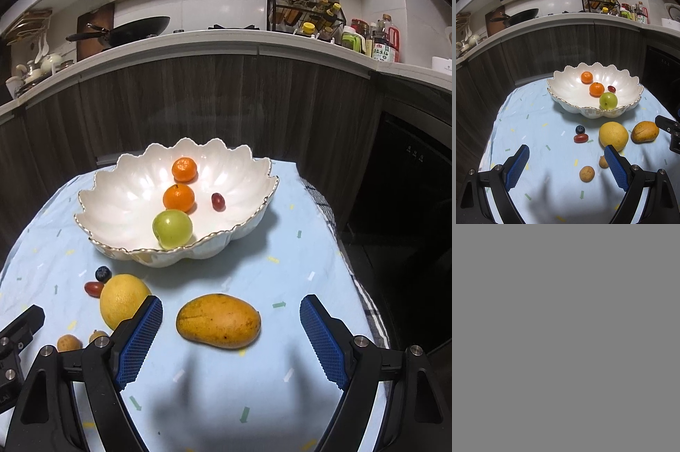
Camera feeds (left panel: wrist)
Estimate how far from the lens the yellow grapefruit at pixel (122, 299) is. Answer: roughly 16 cm
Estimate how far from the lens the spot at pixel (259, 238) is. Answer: roughly 28 cm
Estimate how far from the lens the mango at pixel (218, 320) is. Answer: roughly 16 cm
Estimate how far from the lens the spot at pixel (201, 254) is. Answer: roughly 21 cm
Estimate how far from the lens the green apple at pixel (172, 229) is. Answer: roughly 23 cm
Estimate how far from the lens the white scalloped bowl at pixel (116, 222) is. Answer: roughly 29 cm
